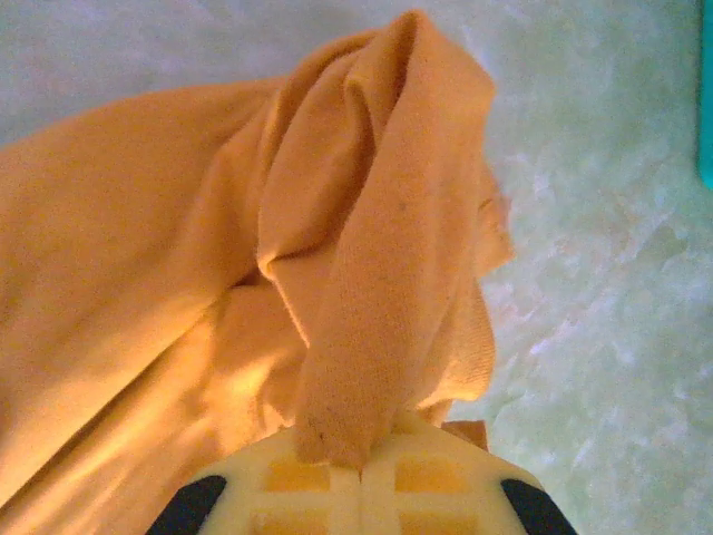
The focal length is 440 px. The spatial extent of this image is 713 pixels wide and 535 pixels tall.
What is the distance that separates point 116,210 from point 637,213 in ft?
1.00

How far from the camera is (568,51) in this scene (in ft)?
0.84

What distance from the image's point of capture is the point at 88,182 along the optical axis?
0.615 feet

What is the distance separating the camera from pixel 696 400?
0.32 meters

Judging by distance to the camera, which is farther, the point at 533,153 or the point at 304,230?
the point at 533,153

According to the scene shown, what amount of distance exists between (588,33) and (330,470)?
0.29 meters

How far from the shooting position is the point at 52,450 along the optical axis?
181 millimetres

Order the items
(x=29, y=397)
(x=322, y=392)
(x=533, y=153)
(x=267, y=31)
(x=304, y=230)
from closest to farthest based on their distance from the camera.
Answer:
(x=322, y=392)
(x=304, y=230)
(x=29, y=397)
(x=267, y=31)
(x=533, y=153)

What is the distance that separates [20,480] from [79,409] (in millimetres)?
36

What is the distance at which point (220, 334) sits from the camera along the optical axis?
20.6cm

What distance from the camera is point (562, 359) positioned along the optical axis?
0.933ft

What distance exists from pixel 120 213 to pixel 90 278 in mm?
31

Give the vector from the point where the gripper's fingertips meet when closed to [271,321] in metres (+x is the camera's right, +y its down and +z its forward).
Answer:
(-0.041, -0.005, 0.108)

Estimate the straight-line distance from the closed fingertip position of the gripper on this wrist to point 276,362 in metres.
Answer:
0.11

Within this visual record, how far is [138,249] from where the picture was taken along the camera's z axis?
0.19 m

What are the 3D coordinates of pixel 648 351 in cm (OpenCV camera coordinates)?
(20.5, 5.9, 30.4)

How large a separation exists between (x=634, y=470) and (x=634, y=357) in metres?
0.09

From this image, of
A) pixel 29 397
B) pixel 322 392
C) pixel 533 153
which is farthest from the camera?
pixel 533 153

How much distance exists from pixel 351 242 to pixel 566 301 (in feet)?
0.79

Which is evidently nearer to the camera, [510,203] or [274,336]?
[274,336]

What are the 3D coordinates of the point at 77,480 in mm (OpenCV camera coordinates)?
(-123, 94, 191)

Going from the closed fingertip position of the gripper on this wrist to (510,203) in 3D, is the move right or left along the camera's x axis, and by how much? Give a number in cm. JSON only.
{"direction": "right", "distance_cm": 9.0}

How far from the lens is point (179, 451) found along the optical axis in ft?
0.67

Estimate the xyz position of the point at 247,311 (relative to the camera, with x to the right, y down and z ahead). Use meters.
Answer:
(-0.051, 0.021, 0.206)

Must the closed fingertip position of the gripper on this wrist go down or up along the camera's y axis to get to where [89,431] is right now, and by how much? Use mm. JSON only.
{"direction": "down", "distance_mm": 43}

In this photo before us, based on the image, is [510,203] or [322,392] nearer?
[322,392]

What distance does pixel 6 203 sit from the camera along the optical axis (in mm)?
177
